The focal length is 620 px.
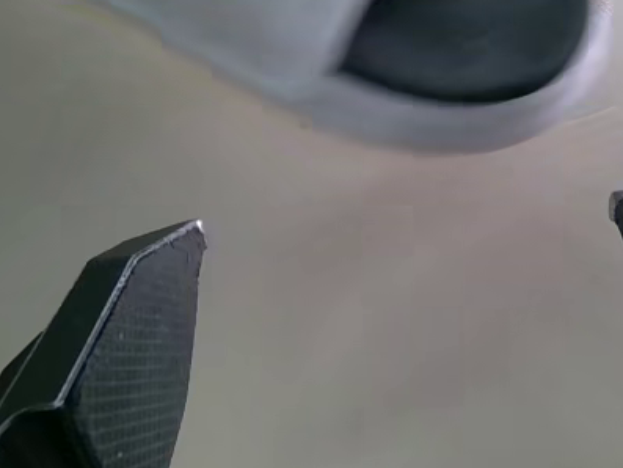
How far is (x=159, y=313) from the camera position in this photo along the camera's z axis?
0.087 metres

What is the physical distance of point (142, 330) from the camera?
0.264 ft

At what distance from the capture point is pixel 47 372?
66 millimetres

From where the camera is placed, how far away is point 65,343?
7.0 centimetres

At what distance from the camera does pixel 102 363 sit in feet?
0.229

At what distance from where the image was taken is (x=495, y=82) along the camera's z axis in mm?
139

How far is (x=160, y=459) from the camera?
8.4 cm

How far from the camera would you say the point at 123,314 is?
0.076 meters

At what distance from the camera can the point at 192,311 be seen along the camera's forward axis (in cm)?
10.4
